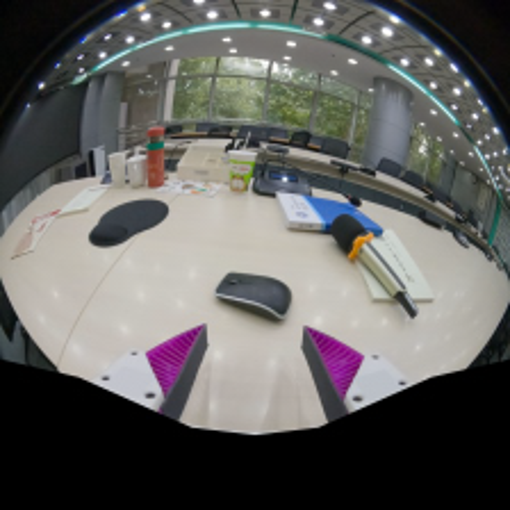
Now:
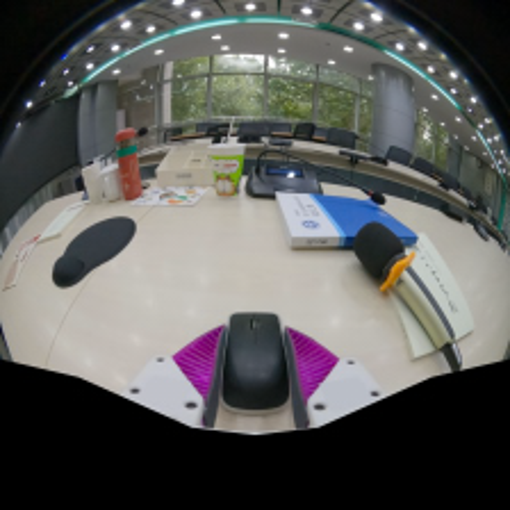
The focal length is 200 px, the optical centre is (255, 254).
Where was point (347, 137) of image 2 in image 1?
[340, 147]
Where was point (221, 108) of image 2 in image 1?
[220, 108]
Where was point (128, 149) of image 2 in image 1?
[158, 144]
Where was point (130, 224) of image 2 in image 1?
[162, 205]
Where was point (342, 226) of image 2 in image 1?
[324, 217]
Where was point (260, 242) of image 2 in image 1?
[266, 224]
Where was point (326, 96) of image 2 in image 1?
[325, 105]
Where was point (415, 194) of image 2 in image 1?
[402, 205]
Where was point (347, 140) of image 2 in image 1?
[340, 149]
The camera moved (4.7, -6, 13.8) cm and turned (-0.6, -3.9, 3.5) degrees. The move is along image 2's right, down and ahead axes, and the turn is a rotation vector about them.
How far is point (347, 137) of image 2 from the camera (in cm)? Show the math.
Match in image 1: (340, 147)
Lens distortion: too large to triangulate
Depth by eye ≈ 235.2 cm
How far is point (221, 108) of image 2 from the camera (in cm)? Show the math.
Match in image 1: (220, 108)
Lens distortion: too large to triangulate
Depth by eye ≈ 390.0 cm
